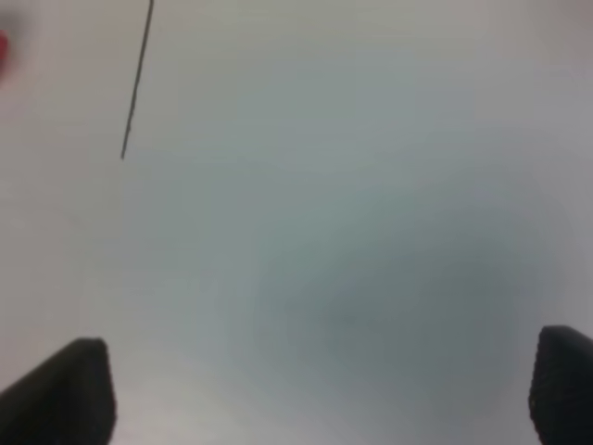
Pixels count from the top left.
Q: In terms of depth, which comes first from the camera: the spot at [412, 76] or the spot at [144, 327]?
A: spot at [144, 327]
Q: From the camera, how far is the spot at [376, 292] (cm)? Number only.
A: 36.5
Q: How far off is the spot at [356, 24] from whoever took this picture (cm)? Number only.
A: 40.8
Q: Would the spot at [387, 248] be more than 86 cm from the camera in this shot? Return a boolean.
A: False
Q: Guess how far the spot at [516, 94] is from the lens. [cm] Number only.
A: 40.7
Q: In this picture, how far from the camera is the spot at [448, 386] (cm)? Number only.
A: 35.5
